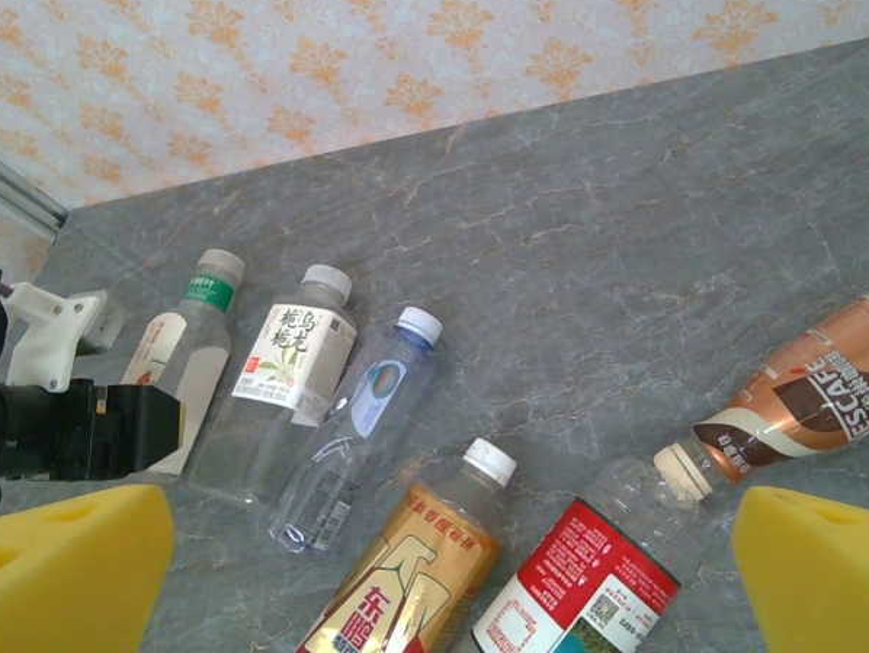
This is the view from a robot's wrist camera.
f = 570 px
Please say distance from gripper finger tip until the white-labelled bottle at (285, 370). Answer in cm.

34.8 cm

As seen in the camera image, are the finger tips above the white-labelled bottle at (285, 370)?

no

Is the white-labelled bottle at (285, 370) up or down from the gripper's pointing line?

down

